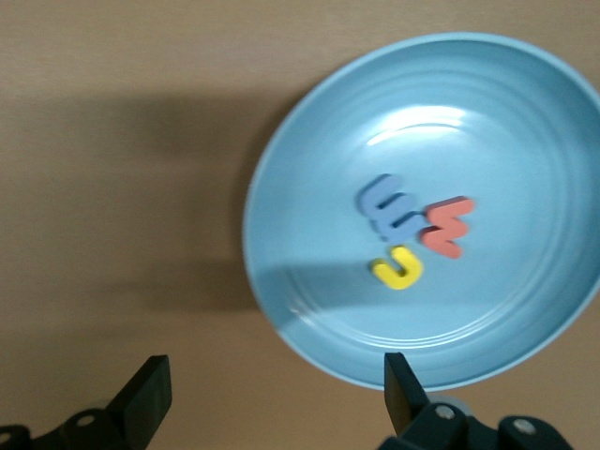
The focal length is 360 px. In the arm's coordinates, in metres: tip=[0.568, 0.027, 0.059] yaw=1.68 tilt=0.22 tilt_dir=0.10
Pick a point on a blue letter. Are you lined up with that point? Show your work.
Blue letter: pixel (390, 208)
Where the gripper would land: (281, 307)
Gap right in the image ~ 0.059 m
Gap up in the image ~ 0.054 m
Image right, in the arm's axes = (cos(yaw), sin(yaw)) = (cos(1.68), sin(1.68)) = (-0.109, 0.994)
Image up, in the arm's axes = (-sin(yaw), cos(yaw)) = (-0.994, -0.109)
Move = gap right * image right + gap up * image up = 0.059 * (-0.109, 0.994) + 0.054 * (-0.994, -0.109) = (-0.060, 0.053) m
Target = tip + move = (0.568, 0.027) + (-0.060, 0.053) = (0.508, 0.080) m
Distance to move = sqrt((-0.060)**2 + 0.053**2) = 0.080 m
Lined up (within 0.02 m)? 0.080 >= 0.02, so no
